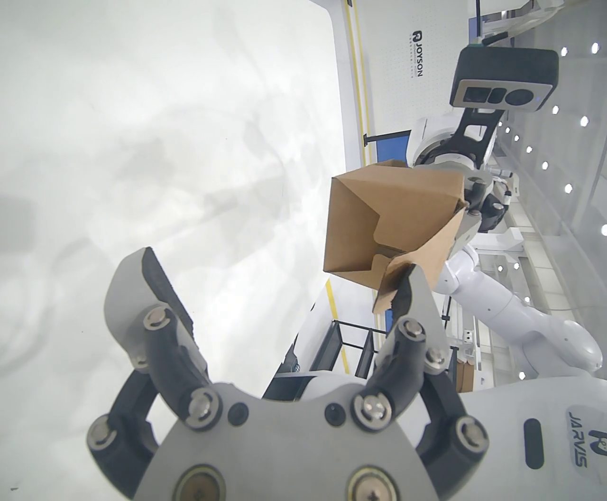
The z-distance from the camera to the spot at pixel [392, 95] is 233.2 centimetres.
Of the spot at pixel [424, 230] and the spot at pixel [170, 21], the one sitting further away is the spot at pixel [170, 21].
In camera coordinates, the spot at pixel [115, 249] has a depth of 18.4 centimetres.
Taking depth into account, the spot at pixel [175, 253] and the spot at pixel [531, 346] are 68.5 centimetres apart.
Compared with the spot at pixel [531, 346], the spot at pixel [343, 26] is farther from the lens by 155.9 centimetres.
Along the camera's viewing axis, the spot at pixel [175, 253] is 23.2 centimetres out.
